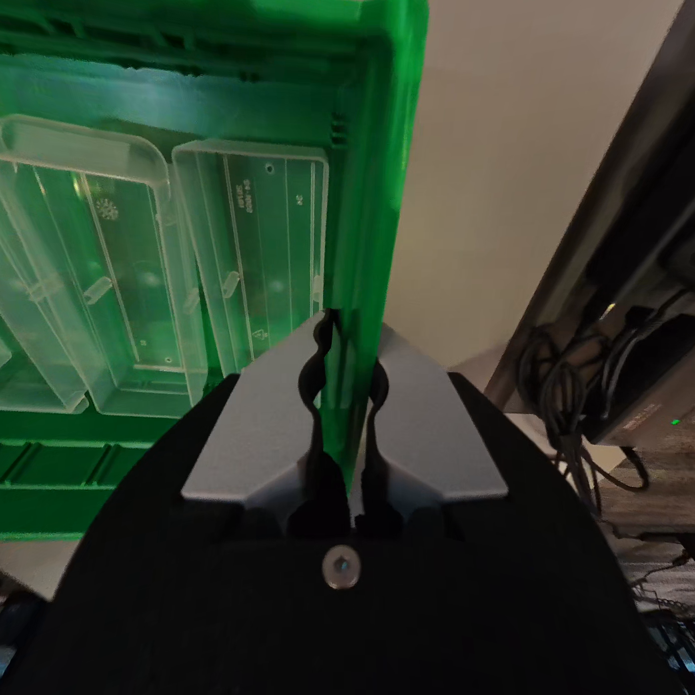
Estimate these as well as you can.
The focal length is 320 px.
- how far away is pixel <387, 255> from the camera in this shot
- 8.7 centimetres
- Which has the larger depth value, pixel <45, 397> or pixel <372, 131>?
- Pixel <45, 397>
- Tell me how far into the scene pixel <139, 335> sits, measured from the camera.
- 20.4 centimetres
- I'd like to know the distance between pixel <345, 371> and pixel <41, 361>.
- 20.2 centimetres
- Which is farther from the spot the photo was taken from, pixel <345, 371> or pixel <41, 361>?
- Pixel <41, 361>
- I want to know how far pixel <290, 138> is from the camera.
- 14.4 centimetres
